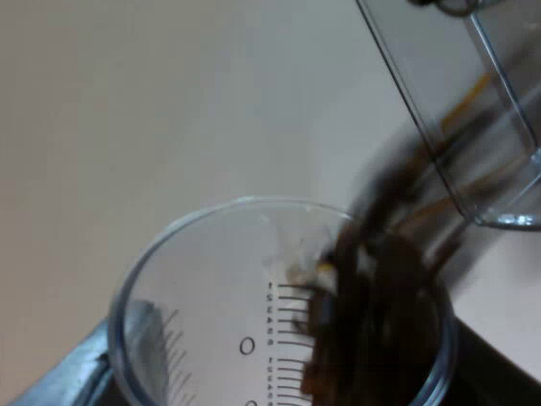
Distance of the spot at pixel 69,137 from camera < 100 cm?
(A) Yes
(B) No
(A) Yes
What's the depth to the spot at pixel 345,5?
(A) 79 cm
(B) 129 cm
(A) 79 cm
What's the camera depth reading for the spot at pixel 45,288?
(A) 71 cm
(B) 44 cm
(A) 71 cm
